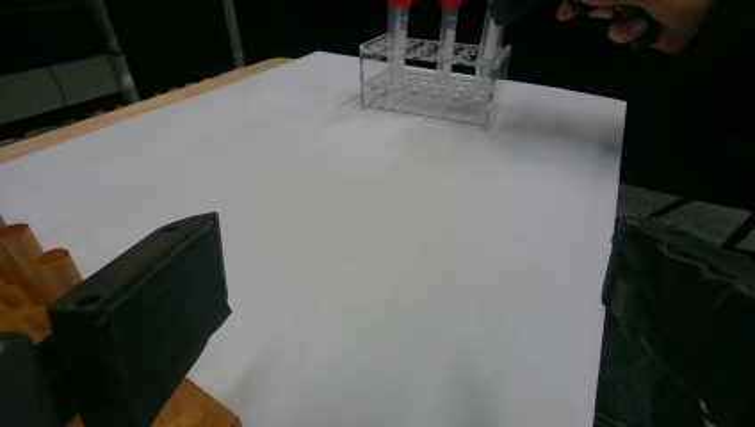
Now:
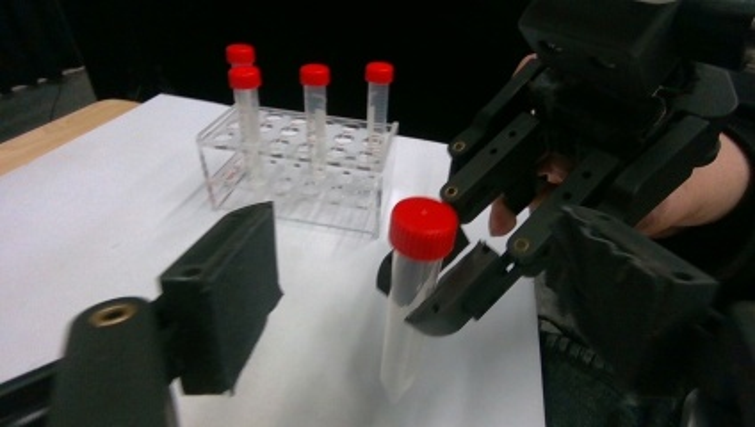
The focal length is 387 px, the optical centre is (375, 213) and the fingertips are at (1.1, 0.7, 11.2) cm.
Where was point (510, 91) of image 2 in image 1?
out of view
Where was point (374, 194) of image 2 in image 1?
[488, 97]
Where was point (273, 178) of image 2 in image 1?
[410, 85]
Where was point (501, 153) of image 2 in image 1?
out of view
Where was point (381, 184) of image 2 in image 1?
[493, 90]
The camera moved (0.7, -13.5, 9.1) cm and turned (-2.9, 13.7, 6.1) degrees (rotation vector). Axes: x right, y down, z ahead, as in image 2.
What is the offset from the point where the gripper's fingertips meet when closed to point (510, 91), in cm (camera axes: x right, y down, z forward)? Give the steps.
Match in image 1: out of view, so can't triangulate
Depth by eye ≈ 16.7 cm
Right of the camera = (x − centre x) × depth / focal length = (510 − 375) × 16.7 / 387 = 5.8 cm
Down from the camera = (y − centre y) × depth / focal length = (91 − 213) × 16.7 / 387 = -5.3 cm
From the fingertips = (right, down, depth) − fingertips = (5.8, -5.3, 16.7) − (1.1, 0.7, 11.2) = (4.7, -6.0, 5.5) cm
Would closing now pinch that exact spot? no
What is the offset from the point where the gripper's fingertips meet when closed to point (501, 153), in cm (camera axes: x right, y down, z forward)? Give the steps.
Match in image 1: out of view, so can't triangulate
Depth by eye ≈ 15.5 cm
Right of the camera = (x − centre x) × depth / focal length = (501 − 375) × 15.5 / 387 = 5.0 cm
Down from the camera = (y − centre y) × depth / focal length = (153 − 213) × 15.5 / 387 = -2.4 cm
From the fingertips = (right, down, depth) − fingertips = (5.0, -2.4, 15.5) − (1.1, 0.7, 11.2) = (3.9, -3.1, 4.3) cm
Would closing now pinch that exact spot? no
